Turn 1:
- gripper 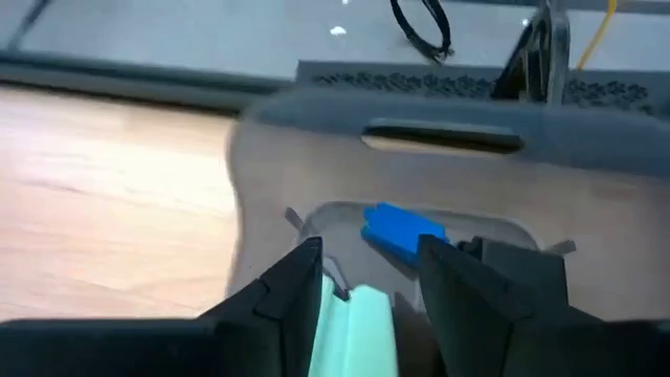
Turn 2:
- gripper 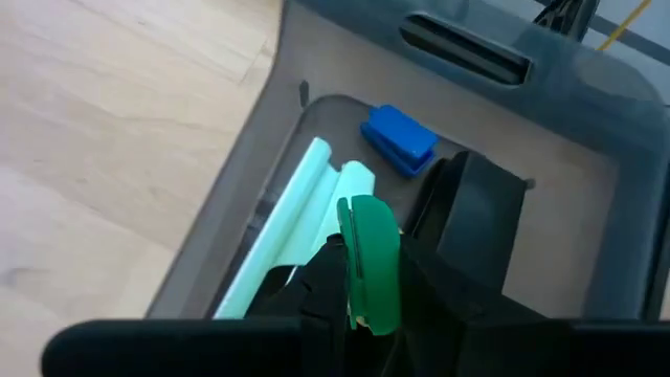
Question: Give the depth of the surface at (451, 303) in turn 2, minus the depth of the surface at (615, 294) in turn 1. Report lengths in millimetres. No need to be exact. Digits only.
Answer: -93

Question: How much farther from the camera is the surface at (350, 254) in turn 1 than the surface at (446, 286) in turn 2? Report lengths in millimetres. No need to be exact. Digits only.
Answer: 105

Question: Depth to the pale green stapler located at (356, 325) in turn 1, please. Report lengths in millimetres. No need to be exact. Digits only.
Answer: 131

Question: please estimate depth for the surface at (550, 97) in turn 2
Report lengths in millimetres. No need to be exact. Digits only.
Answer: 192

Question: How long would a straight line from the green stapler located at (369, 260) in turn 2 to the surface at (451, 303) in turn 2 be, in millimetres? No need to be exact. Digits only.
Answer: 32

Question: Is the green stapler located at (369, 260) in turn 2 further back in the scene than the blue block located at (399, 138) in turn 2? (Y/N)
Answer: N.

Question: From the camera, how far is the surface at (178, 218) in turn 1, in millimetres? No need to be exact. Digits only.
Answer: 195

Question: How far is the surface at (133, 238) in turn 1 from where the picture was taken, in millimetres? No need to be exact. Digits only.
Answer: 193

